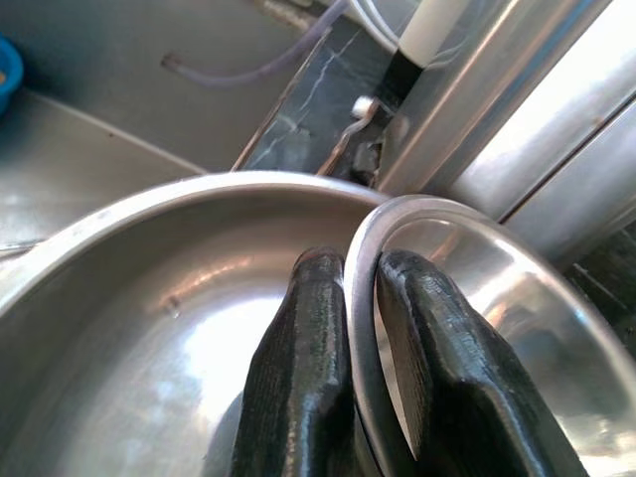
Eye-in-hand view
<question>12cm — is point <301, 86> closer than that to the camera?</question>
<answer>nope</answer>
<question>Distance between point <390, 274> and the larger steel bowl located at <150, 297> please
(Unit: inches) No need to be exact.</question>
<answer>I get 3in.</answer>
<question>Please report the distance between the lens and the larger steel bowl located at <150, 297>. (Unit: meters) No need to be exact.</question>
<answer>0.12m, roughly.</answer>
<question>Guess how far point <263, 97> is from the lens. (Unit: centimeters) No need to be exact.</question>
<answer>Roughly 43cm from the viewpoint.</answer>
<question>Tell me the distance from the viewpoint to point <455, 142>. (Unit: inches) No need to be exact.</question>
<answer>Close to 7in.</answer>
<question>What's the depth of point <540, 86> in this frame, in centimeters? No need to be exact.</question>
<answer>It's 15cm away.</answer>
